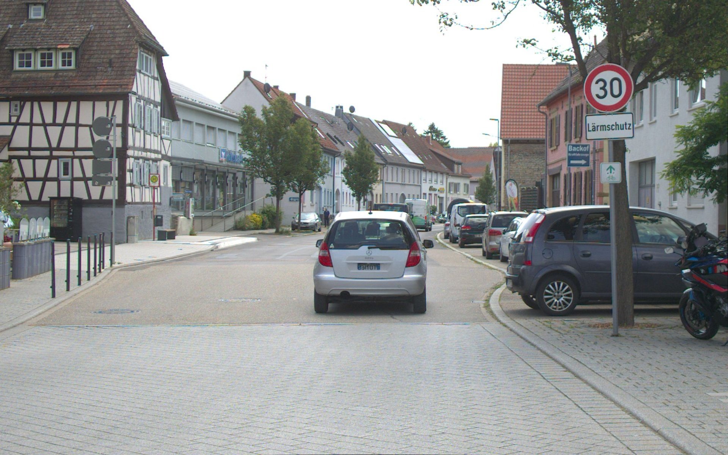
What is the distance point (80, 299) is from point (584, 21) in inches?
420

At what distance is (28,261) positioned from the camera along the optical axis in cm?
2924

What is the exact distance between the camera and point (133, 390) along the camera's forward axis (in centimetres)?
1142

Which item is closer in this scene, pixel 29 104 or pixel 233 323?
pixel 233 323

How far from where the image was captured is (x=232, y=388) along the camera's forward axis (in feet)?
38.1

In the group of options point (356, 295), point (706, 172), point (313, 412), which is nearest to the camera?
point (313, 412)

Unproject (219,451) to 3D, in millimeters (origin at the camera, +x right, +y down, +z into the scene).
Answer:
(-924, 1476, 8457)

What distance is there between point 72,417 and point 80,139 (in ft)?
160

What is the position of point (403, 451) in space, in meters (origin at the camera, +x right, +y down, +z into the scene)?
(0.27, 1.48, 8.47)

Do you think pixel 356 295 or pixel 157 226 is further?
pixel 157 226

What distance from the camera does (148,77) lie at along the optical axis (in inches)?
2277

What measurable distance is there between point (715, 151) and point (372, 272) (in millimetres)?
16283

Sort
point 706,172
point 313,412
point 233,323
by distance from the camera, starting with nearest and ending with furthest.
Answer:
point 313,412 → point 233,323 → point 706,172

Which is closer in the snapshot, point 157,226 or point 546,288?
point 546,288

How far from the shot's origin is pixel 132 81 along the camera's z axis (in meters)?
56.4

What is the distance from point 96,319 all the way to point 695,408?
11424mm

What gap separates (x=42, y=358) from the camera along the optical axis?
14.4 meters

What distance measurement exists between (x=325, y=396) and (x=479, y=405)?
1.40 metres

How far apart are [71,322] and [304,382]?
7.84m

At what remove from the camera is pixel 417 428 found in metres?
9.31

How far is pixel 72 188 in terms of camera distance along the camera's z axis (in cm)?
5708

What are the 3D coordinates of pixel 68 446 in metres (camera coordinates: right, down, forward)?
(-1.94, 1.47, 8.57)

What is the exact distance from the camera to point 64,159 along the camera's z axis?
57.2 m
